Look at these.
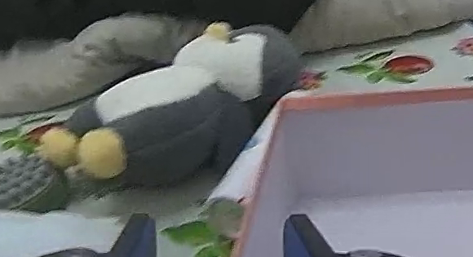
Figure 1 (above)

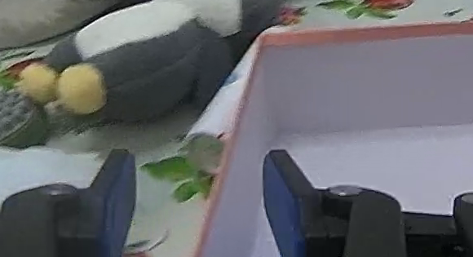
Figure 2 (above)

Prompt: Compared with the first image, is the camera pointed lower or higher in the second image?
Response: lower

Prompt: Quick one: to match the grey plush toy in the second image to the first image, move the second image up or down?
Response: down

